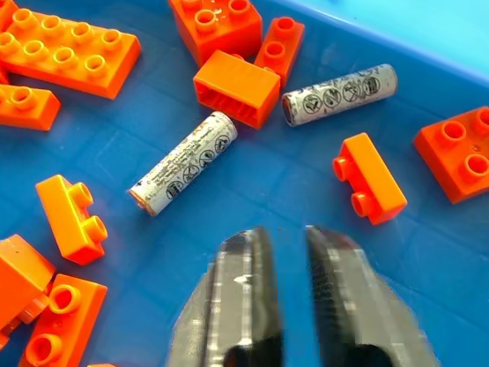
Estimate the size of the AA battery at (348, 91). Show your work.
Physical span: about 4.9 cm
Edge pixels: (283, 111), (396, 77)
Apparent span = sqrt((396 - 283)^2 + (111 - 77)^2) = 118 px
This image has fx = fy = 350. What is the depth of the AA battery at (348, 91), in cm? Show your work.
Distance = focal length * physical span / apparent span = 350 * 4.9 / 118 = 14.5 cm
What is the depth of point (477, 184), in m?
0.13
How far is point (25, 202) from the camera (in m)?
0.14
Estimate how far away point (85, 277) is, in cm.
12.8
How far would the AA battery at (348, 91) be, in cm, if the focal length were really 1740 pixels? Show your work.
Distance = focal length * physical span / apparent span = 1740 * 4.9 / 118 = 72.3 cm
